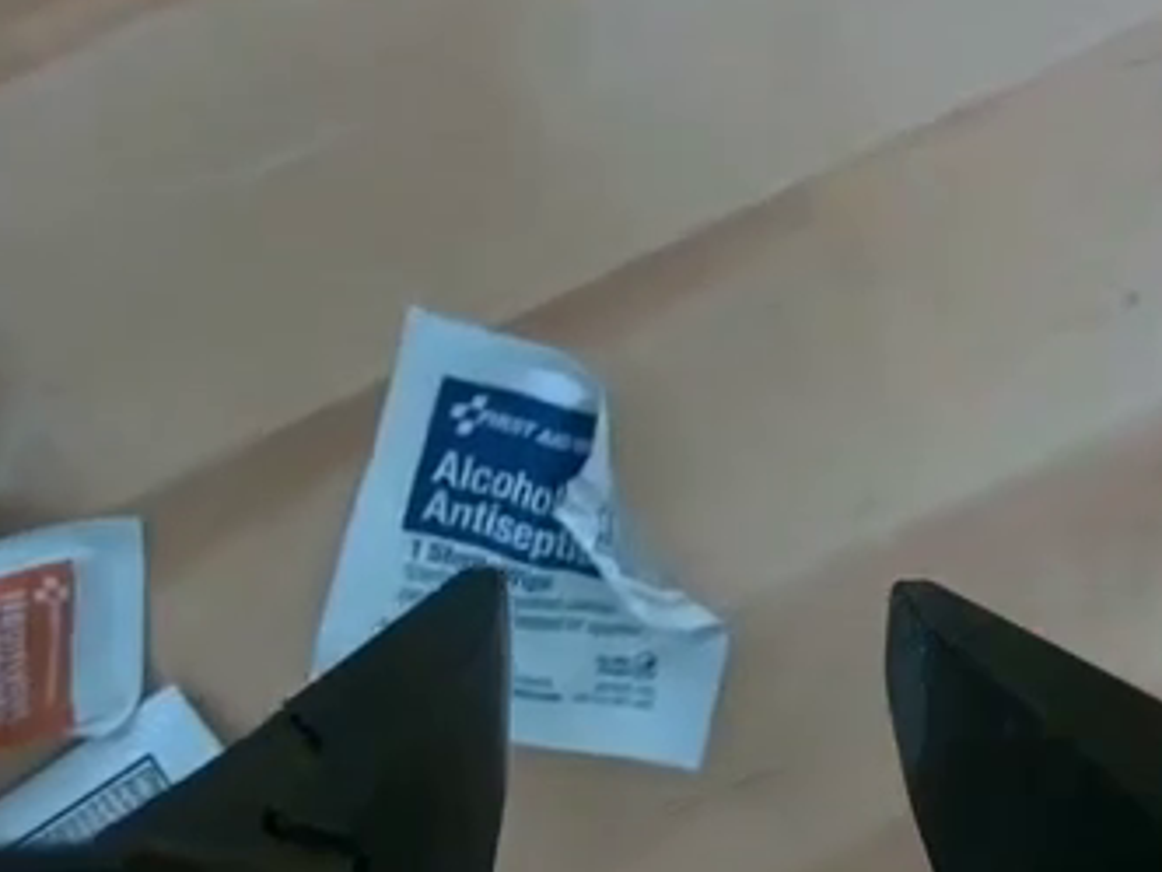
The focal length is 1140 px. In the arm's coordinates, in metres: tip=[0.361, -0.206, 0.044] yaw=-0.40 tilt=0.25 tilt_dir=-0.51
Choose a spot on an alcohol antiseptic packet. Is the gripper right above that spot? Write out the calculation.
Alcohol antiseptic packet: at (516, 544)
Going straight down, the gripper lands at: (633, 500)
Offset right in the picture ≈ -0.014 m
Offset up in the picture ≈ -0.003 m
Picture right, in the arm's axes = (cos(yaw), sin(yaw)) = (cos(-0.40), sin(-0.40)) = (0.921, -0.389)
Picture up, in the arm's axes = (-sin(yaw), cos(yaw)) = (0.389, 0.921)
Move = offset right × picture right + offset up × picture up = -0.014 × (0.921, -0.389) + (-0.003) × (0.389, 0.921) = (-0.014, 0.003) m
New position = tip + move = (0.361, -0.206) + (-0.014, 0.003) = (0.347, -0.203) m
Distance to move = √((-0.014)² + 0.003²) = 0.014 m
Lined up (within 0.02 m)? 0.014 < 0.02, so yes
